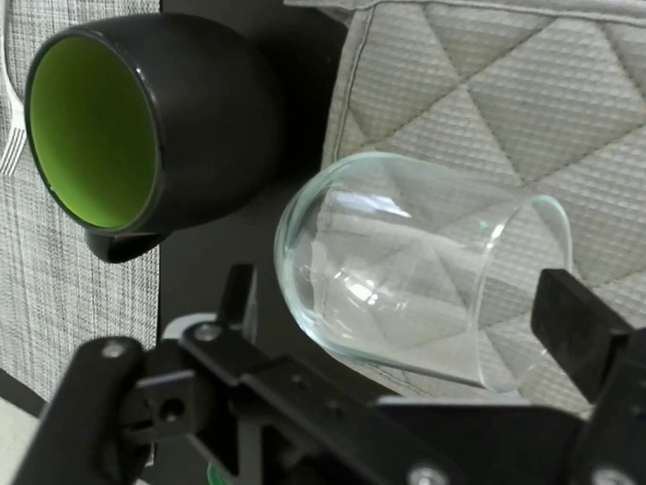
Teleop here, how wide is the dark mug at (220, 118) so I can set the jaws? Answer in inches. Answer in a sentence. To fit around the dark mug at (220, 118), the fingers should spread 4.7 in.
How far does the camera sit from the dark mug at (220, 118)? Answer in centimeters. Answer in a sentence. The estimated depth of the dark mug at (220, 118) from the camera is 22.3 cm.
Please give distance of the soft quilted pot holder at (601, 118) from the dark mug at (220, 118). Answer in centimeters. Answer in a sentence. From the soft quilted pot holder at (601, 118) to the dark mug at (220, 118) it is 15.6 cm.
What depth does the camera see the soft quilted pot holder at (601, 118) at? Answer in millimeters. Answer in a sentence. The distance between the lens and the soft quilted pot holder at (601, 118) is 208 mm.
